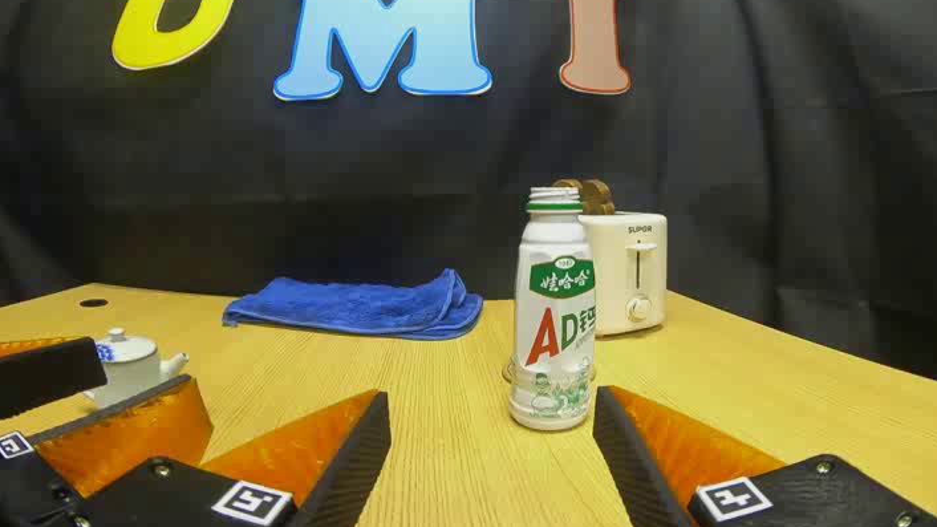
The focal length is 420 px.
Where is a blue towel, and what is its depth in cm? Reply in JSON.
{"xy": [430, 312], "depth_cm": 52.5}
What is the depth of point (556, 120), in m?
0.702
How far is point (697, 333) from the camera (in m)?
0.473
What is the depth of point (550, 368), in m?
0.271
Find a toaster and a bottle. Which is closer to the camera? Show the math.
Toaster: at (631, 232), depth: about 47.2 cm
Bottle: at (548, 368), depth: about 27.1 cm
Depths: 27.1 < 47.2
Answer: bottle
